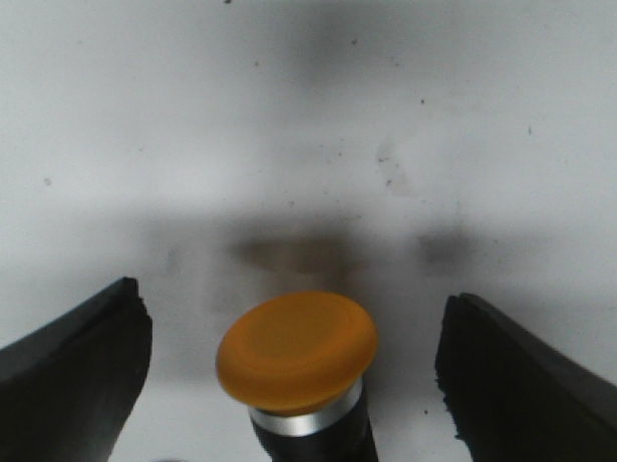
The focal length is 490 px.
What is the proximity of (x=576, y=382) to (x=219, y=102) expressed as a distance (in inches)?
3.81

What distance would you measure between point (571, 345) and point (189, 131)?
123 mm

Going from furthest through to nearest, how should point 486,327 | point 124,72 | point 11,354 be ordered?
1. point 124,72
2. point 486,327
3. point 11,354

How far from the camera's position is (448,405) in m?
0.114

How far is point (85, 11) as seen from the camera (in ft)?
0.386

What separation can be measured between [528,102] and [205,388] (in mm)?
119

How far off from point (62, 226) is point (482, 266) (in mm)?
114

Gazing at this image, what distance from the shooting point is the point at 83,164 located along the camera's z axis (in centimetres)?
12.8

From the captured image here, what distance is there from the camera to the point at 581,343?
0.145 meters

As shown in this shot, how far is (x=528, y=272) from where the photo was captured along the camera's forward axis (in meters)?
0.139

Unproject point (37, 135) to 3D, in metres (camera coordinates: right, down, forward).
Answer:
(-0.069, -0.024, 0.125)

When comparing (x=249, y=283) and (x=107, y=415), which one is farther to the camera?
(x=249, y=283)

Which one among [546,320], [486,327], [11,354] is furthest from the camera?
[546,320]

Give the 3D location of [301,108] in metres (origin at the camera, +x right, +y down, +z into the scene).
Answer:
(-0.002, -0.031, 0.125)

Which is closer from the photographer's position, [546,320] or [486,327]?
[486,327]

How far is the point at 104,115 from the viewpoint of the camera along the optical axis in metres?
0.124

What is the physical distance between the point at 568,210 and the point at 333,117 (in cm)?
6.8

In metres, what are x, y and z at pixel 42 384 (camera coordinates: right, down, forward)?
(-0.039, 0.022, 0.073)

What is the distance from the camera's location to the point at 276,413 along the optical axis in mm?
106

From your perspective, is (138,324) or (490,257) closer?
(138,324)

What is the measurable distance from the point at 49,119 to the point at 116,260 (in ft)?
0.131

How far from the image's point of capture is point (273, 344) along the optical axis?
11.2 centimetres

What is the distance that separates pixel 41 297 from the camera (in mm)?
137
